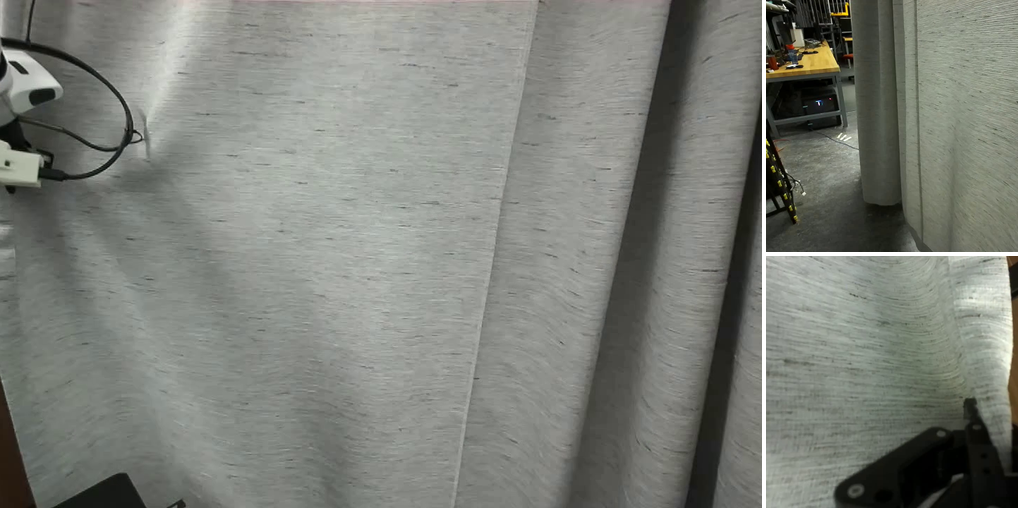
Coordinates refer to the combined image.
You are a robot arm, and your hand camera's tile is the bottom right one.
### distance camera the spot at pixel 990,397
Use mm. Return JSON.
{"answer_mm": 131}

### Compare the spot at pixel 1013,408 with the spot at pixel 1010,424: which one is closer to the camera? Return JSON.
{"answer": "spot at pixel 1010,424"}

### How far from the camera would you say the spot at pixel 985,457 is in mm? Return JSON.
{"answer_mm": 92}

### Guess how far the spot at pixel 970,471 is from the lens. Use mm. Return JSON.
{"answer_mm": 86}

### Tell me the distance between the camera and the spot at pixel 949,494. Use mm. Return JSON.
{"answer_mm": 85}

